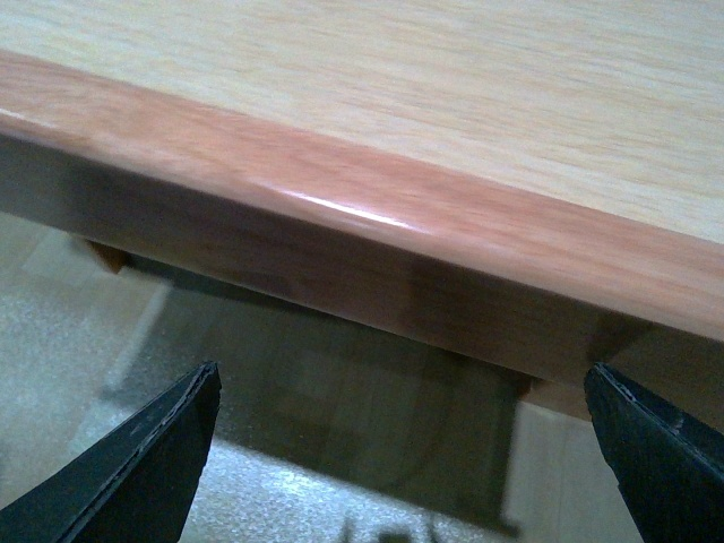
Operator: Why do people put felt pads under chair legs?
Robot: Felt pads help keep chair legs from scratching the floor.
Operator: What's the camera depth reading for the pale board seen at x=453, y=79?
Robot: approx. 13 cm
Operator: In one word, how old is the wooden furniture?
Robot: Unknown
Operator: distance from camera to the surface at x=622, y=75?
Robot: approx. 14 cm
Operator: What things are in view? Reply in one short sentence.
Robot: A pale wooden top with a reddish-brown edge, a shiny speckled floor and two dark gripper fingers are in view.
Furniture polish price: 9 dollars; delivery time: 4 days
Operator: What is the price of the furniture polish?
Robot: 9 dollars
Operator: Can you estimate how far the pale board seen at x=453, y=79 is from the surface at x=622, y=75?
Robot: approx. 5 cm
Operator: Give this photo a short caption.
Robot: Wooden furniture edge above a speckled floor
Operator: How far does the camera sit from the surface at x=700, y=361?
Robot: approx. 9 cm
